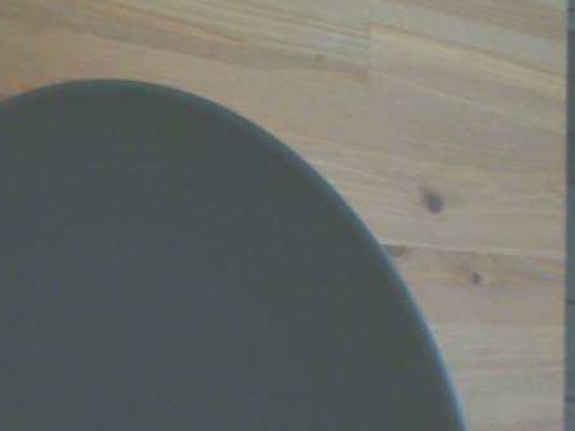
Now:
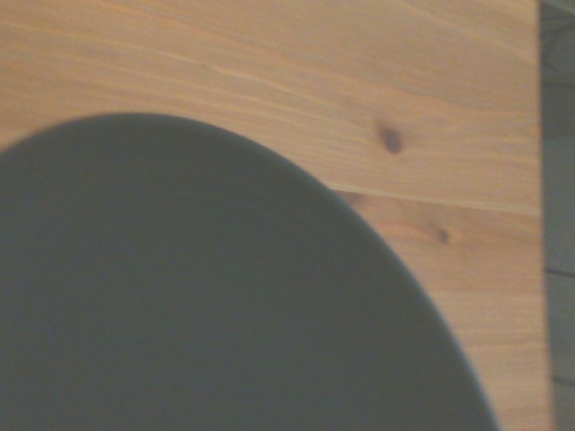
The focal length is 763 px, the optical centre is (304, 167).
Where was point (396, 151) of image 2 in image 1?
[437, 211]
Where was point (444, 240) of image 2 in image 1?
[476, 282]
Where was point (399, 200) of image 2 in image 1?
[440, 249]
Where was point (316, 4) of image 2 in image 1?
[374, 101]
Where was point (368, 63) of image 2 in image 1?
[415, 143]
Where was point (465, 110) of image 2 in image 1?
[497, 176]
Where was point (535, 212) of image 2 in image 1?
[559, 256]
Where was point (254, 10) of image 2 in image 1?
[327, 110]
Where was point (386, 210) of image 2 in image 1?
[428, 257]
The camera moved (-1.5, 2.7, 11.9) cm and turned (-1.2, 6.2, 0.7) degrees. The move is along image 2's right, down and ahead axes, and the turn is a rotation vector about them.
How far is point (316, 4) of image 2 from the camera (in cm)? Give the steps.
In image 1: (374, 101)
Lens distortion: small
With the camera's turn undone = (374, 101) rotated by (1.2, -6.2, -0.7) degrees = (290, 85)
Parallax in y = 85 - 4 = 81 px
Pixels from centre = 85 - 167 = -82 px
Depth = (focal length * move down - pixels from centre * move ahead) / parallax = (763 * 2.7 - (-82) * 11.9) / 81 = (2060.1 - (-975.8)) / 81 = 3035.9 / 81 = 37.5 cm
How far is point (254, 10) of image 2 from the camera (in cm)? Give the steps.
In image 1: (327, 110)
Lens distortion: small
With the camera's turn undone = (327, 110) rotated by (1.2, -6.2, -0.7) degrees = (243, 94)
Parallax in y = 94 - 10 = 84 px
Pixels from centre = 94 - 167 = -73 px
Depth = (focal length * move down - pixels from centre * move ahead) / parallax = (763 * 2.7 - (-73) * 11.9) / 84 = (2060.1 - (-868.7)) / 84 = 2928.8 / 84 = 34.9 cm
